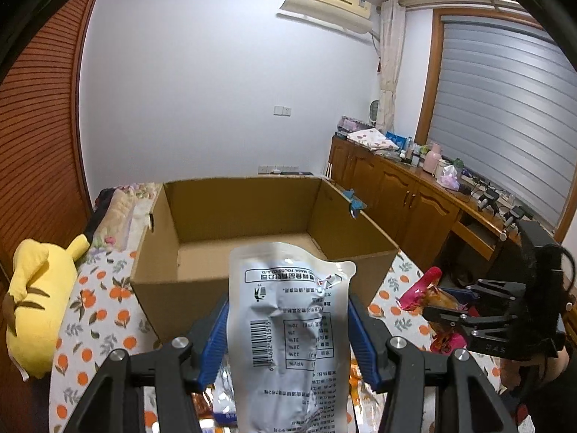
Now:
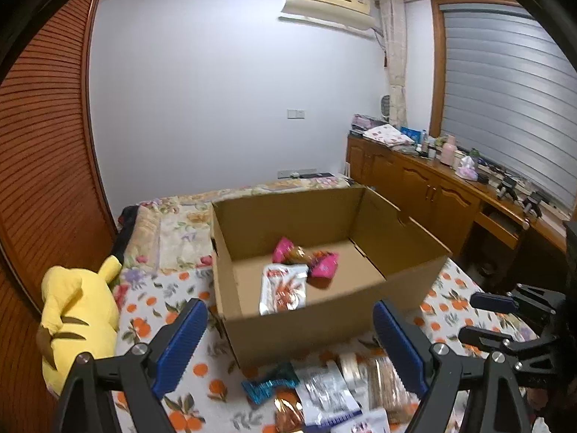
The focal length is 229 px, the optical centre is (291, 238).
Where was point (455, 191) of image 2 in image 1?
[434, 198]
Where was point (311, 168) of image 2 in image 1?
[293, 166]
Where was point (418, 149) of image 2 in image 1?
[401, 155]
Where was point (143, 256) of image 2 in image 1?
[112, 237]
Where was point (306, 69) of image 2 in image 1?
[298, 67]
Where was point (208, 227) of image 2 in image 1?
hidden
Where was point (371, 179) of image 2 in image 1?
[351, 181]
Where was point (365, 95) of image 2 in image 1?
[355, 99]
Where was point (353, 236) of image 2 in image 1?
[310, 228]
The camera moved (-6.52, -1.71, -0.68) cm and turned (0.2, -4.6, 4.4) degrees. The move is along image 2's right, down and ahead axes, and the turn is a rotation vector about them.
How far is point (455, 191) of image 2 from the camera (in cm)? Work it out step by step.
Same point in image 1: (434, 198)
Lens distortion: too large to triangulate
Depth ≈ 116.6 cm
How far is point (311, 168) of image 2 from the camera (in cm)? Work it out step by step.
Same point in image 1: (293, 166)
Lens distortion: small
Without the rotation = (293, 166) rotated by (-0.2, 4.6, -4.4) degrees = (306, 166)
Parallax in x = 306 - 311 = -5 px, too small to triangulate
Depth ≈ 228.4 cm
